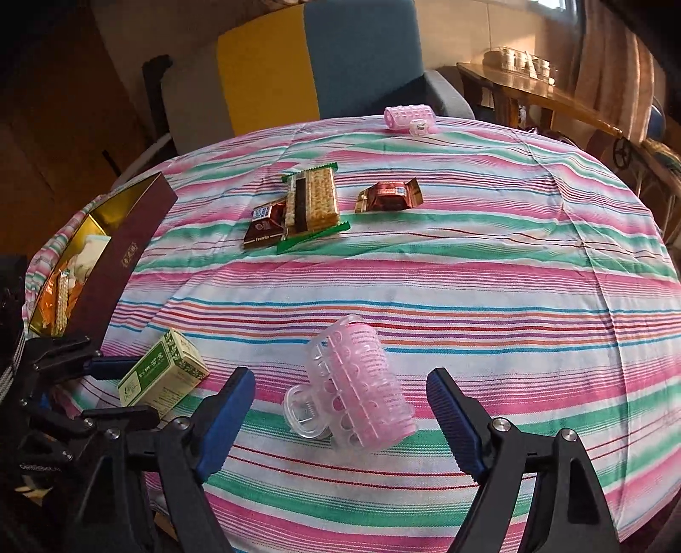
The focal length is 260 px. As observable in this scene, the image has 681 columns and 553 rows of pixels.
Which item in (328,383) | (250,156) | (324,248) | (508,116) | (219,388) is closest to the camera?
(328,383)

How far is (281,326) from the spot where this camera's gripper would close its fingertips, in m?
0.064

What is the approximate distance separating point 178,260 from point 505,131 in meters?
0.497

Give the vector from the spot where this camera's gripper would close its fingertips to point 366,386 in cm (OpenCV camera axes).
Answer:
(1.1, 0.1, -2.1)

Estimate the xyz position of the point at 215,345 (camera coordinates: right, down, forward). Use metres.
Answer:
(-0.091, 0.034, 0.176)

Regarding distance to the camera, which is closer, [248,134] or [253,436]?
[253,436]

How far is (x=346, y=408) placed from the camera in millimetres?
106

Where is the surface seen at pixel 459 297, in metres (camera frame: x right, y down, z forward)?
(0.081, -0.001, 0.164)

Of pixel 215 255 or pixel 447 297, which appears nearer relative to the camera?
pixel 447 297

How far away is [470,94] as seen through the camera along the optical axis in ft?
2.520

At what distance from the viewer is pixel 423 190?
23.3 centimetres

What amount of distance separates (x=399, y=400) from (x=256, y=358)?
0.331ft

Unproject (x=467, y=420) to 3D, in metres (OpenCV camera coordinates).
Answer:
(0.044, 0.042, 0.075)

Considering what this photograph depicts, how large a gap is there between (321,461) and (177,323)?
16.0 cm

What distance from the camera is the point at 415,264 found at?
0.185 meters

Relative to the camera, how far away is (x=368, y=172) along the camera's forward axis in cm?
26.4

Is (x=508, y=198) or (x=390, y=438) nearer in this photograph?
(x=390, y=438)

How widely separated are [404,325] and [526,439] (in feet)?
0.352

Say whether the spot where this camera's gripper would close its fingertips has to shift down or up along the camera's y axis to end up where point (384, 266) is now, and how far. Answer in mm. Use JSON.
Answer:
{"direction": "up", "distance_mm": 60}

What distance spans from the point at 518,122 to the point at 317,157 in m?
0.724

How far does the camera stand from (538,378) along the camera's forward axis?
0.124 meters

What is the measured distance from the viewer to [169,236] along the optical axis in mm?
267

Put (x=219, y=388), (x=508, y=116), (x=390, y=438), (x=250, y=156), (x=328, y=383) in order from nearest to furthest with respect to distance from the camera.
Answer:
(x=390, y=438)
(x=328, y=383)
(x=219, y=388)
(x=250, y=156)
(x=508, y=116)

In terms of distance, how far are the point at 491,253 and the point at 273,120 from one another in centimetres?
98.6

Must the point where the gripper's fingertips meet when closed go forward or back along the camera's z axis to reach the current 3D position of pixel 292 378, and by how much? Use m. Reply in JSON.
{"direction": "forward", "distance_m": 0.023}

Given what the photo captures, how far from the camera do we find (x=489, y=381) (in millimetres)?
130

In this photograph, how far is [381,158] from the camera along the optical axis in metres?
0.273
